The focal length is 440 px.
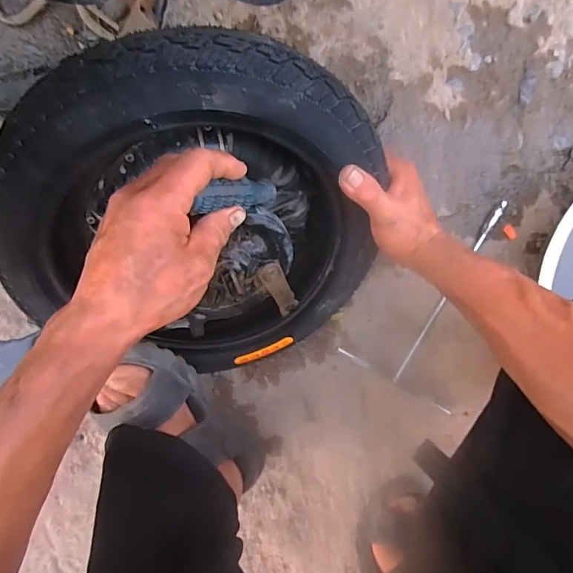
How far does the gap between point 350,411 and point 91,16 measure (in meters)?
0.592

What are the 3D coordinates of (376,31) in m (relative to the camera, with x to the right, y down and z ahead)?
(0.116, -0.328, 0.557)

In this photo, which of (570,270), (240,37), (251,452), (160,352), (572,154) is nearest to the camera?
(240,37)

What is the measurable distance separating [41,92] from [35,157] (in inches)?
1.68

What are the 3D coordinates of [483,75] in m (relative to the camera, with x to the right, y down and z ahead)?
(0.266, -0.286, 0.591)

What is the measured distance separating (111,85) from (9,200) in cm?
12.0

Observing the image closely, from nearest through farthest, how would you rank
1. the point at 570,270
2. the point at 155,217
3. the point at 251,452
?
the point at 155,217 < the point at 251,452 < the point at 570,270

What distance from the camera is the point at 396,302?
2.012ft

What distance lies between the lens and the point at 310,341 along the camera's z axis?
59.6cm

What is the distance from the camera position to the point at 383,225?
389 millimetres

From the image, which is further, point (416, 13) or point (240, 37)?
point (416, 13)

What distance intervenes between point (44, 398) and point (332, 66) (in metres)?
0.504

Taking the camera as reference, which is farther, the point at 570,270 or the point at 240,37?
the point at 570,270

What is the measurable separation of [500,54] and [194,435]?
62.0 centimetres

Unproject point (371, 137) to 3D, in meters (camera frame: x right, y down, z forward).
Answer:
(0.070, -0.123, 0.360)

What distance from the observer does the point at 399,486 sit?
61.1cm

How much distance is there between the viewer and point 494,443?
48.4cm

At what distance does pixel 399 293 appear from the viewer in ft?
2.002

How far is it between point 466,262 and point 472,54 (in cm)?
36.8

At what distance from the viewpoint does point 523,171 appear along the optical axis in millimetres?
612

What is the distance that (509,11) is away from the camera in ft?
1.924

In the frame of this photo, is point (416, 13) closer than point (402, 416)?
Yes

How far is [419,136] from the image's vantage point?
57.9 centimetres
